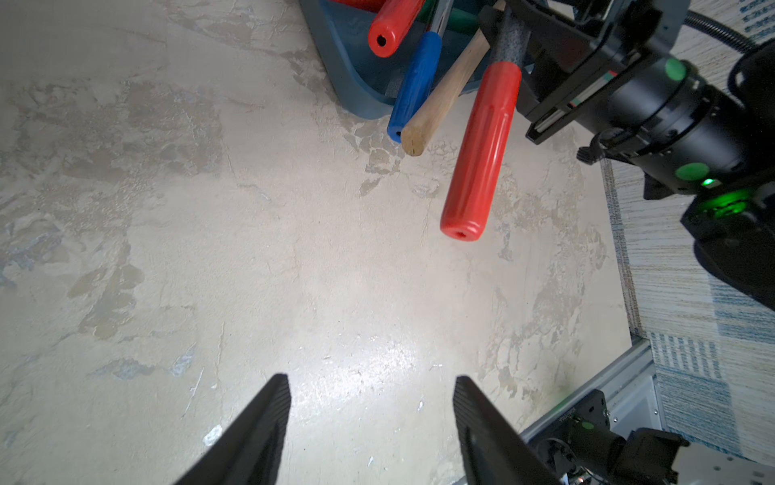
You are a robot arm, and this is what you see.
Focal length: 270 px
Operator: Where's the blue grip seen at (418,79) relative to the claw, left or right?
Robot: right
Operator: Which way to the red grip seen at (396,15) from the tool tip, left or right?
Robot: right
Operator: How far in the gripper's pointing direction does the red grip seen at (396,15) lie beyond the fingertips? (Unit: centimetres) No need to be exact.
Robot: 19cm
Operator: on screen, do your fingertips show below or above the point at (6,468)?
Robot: above
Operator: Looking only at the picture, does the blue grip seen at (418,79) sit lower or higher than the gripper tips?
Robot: higher
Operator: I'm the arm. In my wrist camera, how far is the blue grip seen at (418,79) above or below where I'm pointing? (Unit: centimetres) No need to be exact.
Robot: up by 10cm
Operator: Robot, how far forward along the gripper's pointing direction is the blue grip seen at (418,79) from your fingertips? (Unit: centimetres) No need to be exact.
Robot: 23cm
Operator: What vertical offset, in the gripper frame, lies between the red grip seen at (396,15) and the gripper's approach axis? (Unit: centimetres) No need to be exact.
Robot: up by 14cm
